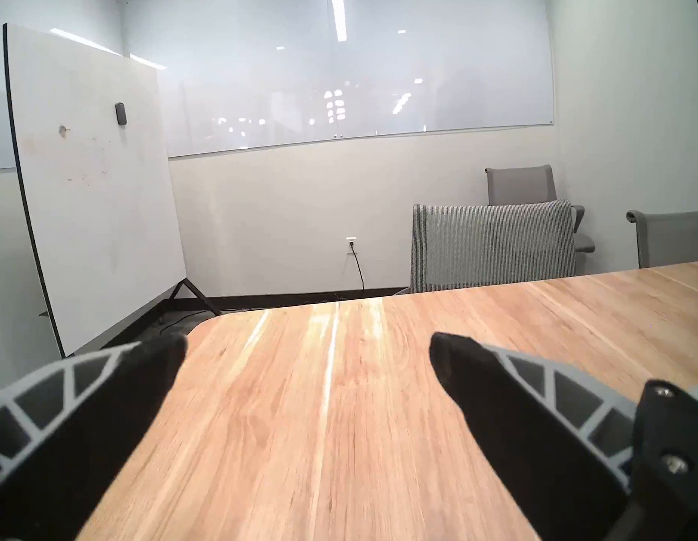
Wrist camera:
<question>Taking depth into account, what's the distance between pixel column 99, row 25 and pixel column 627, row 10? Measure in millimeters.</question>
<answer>3064</answer>
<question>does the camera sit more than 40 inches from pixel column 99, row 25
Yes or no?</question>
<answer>yes</answer>
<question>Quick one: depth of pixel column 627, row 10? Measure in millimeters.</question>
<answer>1440</answer>
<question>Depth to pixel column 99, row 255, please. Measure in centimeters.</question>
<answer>170.9</answer>
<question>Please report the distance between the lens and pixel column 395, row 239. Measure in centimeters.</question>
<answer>261.8</answer>
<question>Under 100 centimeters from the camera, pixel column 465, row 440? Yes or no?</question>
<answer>yes</answer>
